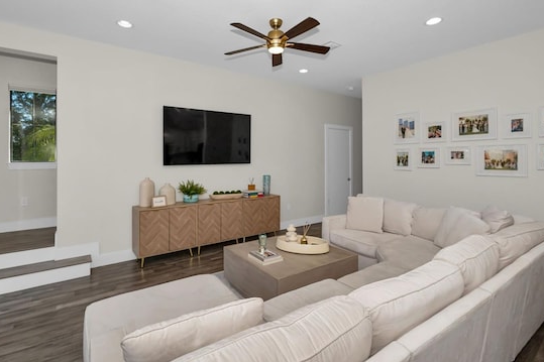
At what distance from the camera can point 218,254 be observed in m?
4.03

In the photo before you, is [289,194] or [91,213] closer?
[91,213]

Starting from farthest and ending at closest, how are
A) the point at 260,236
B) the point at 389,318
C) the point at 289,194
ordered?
the point at 289,194, the point at 260,236, the point at 389,318

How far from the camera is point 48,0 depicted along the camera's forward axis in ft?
8.26

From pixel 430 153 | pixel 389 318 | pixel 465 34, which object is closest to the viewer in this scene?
pixel 389 318

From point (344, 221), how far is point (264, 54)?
2.54m

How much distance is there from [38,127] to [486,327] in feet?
18.4

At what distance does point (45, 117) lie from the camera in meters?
4.25

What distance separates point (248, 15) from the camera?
2799 mm

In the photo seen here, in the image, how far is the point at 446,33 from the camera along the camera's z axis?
3341 millimetres

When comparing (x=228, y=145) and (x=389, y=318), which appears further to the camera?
(x=228, y=145)

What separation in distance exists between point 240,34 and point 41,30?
2273mm

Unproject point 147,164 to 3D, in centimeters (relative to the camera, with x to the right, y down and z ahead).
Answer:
(-175, -23, 392)

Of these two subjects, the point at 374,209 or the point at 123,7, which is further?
the point at 374,209

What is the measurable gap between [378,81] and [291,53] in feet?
5.89

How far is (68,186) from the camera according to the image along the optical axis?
3352 millimetres

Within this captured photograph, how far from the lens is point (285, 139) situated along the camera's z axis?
17.9 ft

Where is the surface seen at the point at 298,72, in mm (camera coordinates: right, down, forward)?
(437, -1842, 4733)

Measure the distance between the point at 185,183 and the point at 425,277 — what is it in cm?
363

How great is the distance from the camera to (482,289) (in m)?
1.37

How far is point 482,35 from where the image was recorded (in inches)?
134

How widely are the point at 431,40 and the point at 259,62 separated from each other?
2.28 meters

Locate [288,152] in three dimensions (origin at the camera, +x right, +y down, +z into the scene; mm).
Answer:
(309, -556, 5519)
